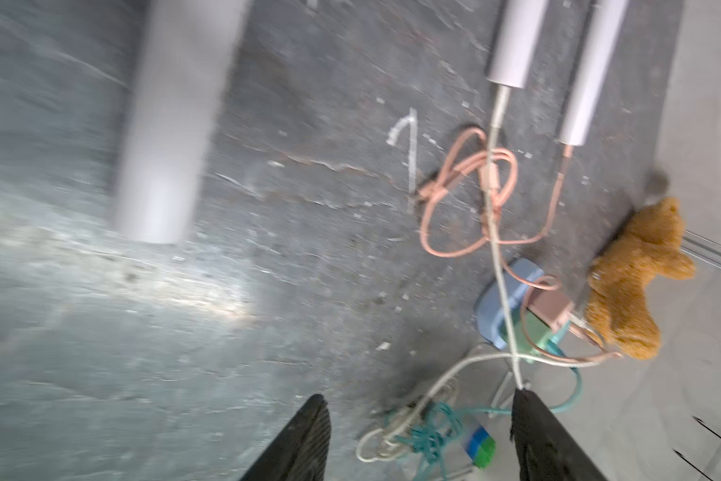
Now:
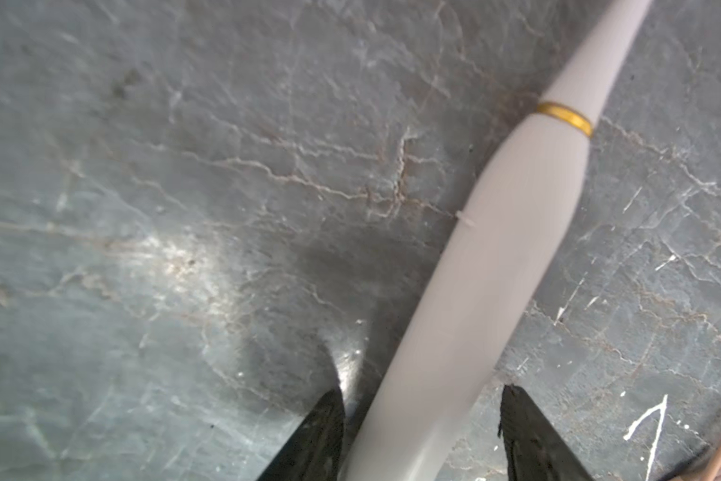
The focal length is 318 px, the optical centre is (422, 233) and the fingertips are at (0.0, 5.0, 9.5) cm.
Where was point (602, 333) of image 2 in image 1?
[352, 35]
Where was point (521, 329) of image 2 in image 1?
[275, 8]
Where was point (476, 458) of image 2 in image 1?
[266, 141]
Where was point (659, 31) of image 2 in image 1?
out of view
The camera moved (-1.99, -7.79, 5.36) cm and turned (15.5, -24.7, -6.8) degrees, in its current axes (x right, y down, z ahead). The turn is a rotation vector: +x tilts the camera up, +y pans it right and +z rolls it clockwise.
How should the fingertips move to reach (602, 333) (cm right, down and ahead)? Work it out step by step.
Match in image 1: (352, 35)
Lens distortion: small, but non-square pixels can throw off triangulation
Depth by eye ~ 11.5 cm
Right of the camera ~ 6.5 cm
Down from the camera ~ 3.4 cm
From the fingertips = (right, down, depth) - fingertips = (6.5, 3.4, 11.5) - (0.0, 5.0, 9.5) = (6.5, -1.6, 2.0) cm
Would the fingertips close on that exact spot? no
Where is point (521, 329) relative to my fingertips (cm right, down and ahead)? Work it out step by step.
Match in image 1: (275, 8)
Lens distortion: small, but non-square pixels can throw off triangulation
Depth by eye ~ 10.5 cm
Right of the camera ~ 3.3 cm
Down from the camera ~ 2.9 cm
From the fingertips = (right, down, depth) - fingertips = (3.3, 2.9, 10.5) - (0.0, 5.0, 9.5) = (3.3, -2.1, 1.0) cm
Would the fingertips close on that exact spot? no
